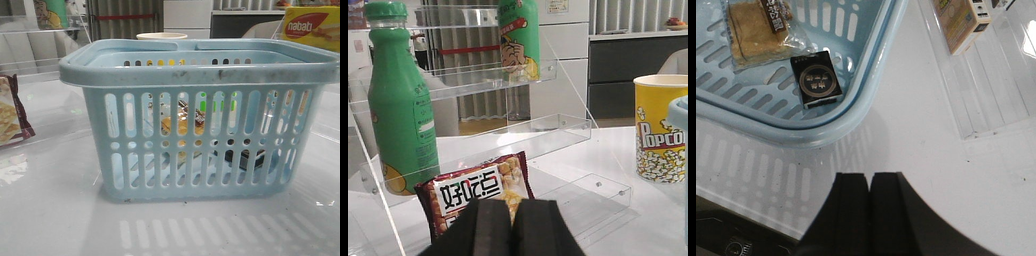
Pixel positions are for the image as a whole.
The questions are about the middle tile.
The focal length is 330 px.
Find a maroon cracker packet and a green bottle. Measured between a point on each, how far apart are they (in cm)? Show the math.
Maroon cracker packet: pixel (478, 193), depth ≈ 37.0 cm
Green bottle: pixel (400, 114), depth ≈ 35.0 cm
Difference in the image plane ≈ 11.7 cm
Depth difference = 37.0 - 35.0 = 2.0 cm
Distance = √(difference in the image plane² + depth difference²) = √(11.7² + 2.0²) = 11.9 cm
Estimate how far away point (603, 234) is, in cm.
45.7
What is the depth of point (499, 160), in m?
0.397
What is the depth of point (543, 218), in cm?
9.9
